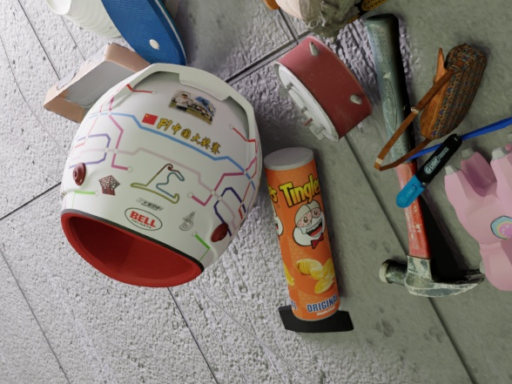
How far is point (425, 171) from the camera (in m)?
0.821
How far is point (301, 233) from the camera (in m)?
0.968
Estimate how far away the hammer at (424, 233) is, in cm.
87.0
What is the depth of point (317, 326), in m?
1.074
